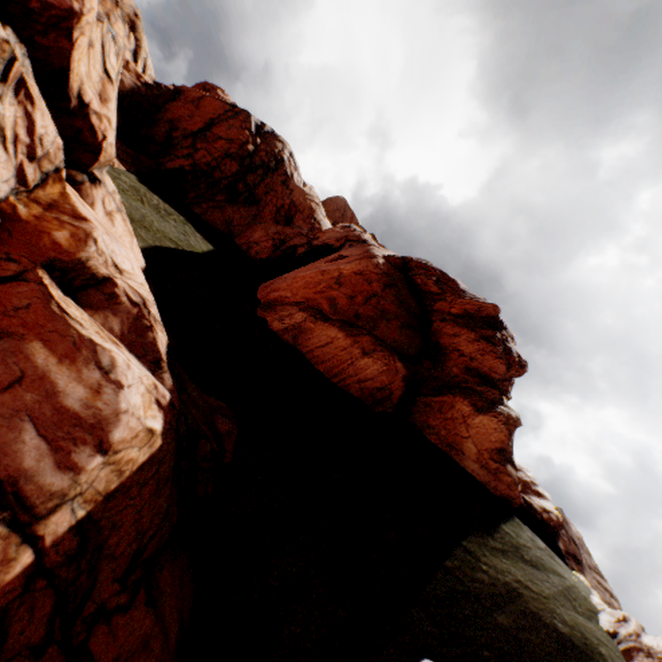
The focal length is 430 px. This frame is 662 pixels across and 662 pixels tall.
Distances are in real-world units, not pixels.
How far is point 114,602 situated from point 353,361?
496 inches

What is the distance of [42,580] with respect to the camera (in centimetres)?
625

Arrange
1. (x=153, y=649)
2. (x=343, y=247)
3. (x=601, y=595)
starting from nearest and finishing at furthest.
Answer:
1. (x=153, y=649)
2. (x=601, y=595)
3. (x=343, y=247)

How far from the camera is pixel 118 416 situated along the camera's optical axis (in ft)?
24.8

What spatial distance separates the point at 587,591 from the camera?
14211mm

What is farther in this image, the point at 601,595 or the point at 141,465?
the point at 601,595

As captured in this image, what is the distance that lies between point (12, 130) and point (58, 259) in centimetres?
288

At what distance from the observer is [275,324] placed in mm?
18817

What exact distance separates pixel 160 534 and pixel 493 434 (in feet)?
43.3

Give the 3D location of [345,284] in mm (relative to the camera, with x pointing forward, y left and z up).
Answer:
(20059, -640, 2218)

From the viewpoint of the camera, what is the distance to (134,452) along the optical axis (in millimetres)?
7862

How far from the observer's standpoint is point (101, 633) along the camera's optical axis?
706 cm

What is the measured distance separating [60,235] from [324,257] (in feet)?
55.8

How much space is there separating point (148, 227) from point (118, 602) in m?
16.5

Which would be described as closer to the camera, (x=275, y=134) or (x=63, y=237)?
(x=63, y=237)

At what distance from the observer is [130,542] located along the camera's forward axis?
26.0 ft

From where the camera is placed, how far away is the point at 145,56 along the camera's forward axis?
55491 millimetres

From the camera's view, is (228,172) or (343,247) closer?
(343,247)

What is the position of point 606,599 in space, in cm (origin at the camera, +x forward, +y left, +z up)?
(1675, -993, -967)

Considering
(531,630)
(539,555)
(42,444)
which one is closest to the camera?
(42,444)

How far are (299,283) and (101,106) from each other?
37.2 feet

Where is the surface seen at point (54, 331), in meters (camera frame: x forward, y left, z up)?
(7.62, 5.12, 0.00)

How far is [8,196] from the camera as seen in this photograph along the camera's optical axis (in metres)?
8.63
